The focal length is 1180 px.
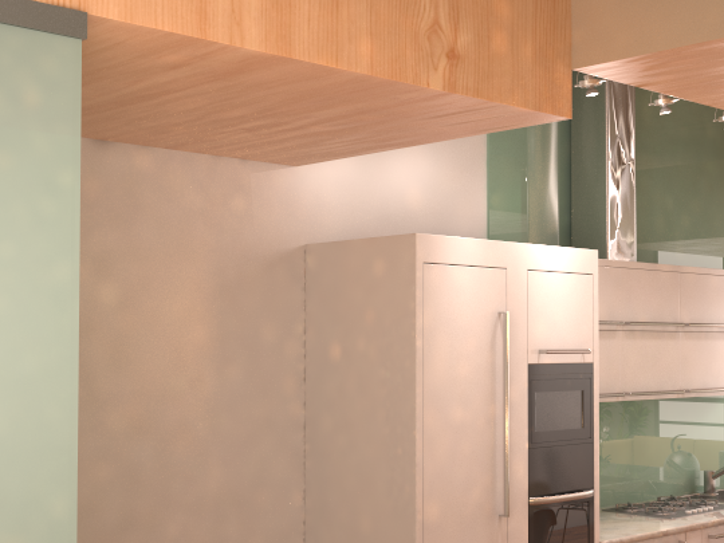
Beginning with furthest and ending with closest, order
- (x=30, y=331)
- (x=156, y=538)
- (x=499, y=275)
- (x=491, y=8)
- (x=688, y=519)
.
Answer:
(x=688, y=519) → (x=499, y=275) → (x=156, y=538) → (x=491, y=8) → (x=30, y=331)

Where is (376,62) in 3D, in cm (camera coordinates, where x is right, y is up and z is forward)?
(4, 62, 354)

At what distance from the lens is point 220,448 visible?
499 cm

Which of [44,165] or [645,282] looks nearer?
[44,165]

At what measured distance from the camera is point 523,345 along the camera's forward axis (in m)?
5.18

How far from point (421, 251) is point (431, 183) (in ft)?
3.67

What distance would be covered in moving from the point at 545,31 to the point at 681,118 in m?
3.52

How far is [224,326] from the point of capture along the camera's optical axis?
198 inches

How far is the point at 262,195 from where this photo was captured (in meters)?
5.20

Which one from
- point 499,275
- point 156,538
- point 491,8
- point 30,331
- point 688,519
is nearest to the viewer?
point 30,331

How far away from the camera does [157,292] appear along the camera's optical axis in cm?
484

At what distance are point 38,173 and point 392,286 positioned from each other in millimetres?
2241

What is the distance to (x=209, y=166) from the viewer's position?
5.03m

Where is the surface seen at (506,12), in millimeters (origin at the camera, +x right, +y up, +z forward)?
(480, 859, 3926)

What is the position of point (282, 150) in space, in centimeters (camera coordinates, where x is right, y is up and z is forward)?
(-32, 49, 491)

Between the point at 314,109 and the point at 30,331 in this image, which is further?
the point at 314,109

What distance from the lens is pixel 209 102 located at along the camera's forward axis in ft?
13.0

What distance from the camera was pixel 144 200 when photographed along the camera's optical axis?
4.82 meters

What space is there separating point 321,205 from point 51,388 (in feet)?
8.81

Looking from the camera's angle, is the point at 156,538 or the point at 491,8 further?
the point at 156,538

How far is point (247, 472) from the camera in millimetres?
5074

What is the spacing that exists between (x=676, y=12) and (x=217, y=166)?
2085 millimetres

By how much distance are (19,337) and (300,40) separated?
115cm
